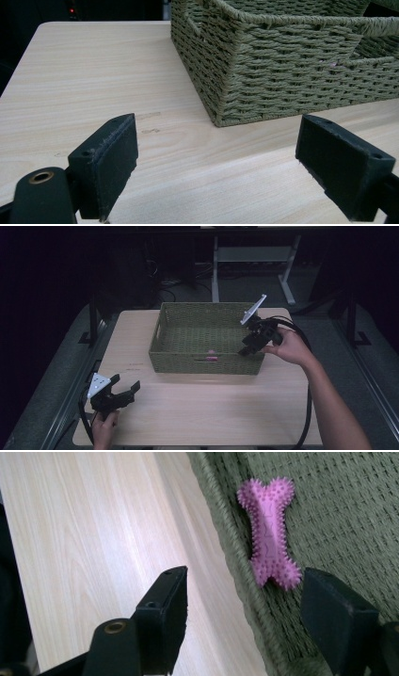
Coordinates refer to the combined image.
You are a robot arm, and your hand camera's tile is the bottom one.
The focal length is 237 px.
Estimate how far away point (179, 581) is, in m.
0.09
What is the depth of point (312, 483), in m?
0.27
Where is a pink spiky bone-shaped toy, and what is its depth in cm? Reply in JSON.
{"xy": [271, 534], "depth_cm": 23.2}
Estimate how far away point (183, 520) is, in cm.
27.7
